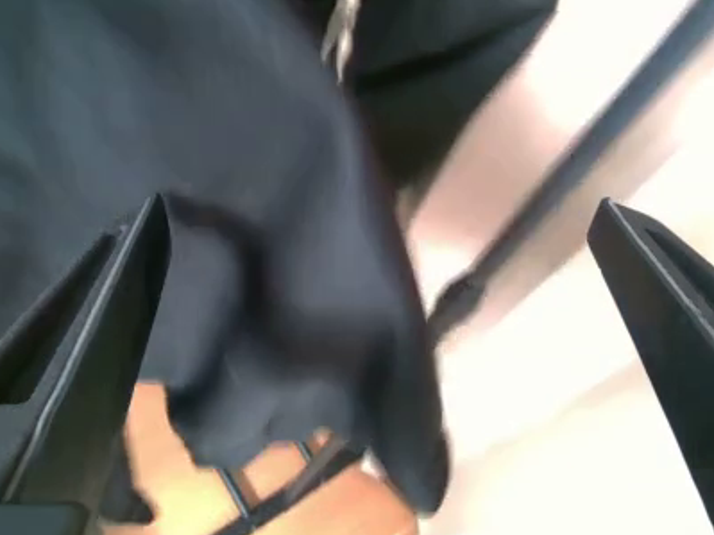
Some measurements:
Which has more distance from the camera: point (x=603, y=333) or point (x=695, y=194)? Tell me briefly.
Point (x=603, y=333) is more distant.
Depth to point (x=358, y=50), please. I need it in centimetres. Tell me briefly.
It's 55.1cm away.
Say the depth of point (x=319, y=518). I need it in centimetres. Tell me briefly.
The depth is 113.3cm.
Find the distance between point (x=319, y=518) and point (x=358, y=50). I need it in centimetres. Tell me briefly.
Just about 91.3cm.
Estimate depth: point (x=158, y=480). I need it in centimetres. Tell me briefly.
I'd say 107.5cm.
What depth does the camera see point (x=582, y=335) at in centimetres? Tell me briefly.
Close to 71.7cm.
